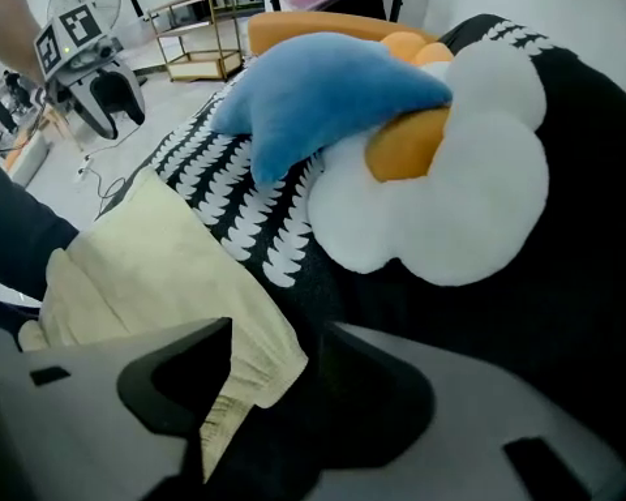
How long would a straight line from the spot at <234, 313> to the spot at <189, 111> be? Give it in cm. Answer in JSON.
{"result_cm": 141.2}
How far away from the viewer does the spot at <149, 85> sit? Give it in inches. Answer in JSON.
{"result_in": 46.3}
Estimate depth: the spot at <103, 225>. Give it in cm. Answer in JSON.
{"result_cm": 22.6}
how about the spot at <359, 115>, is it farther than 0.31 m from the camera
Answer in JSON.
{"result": false}
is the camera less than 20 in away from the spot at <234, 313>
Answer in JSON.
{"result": true}
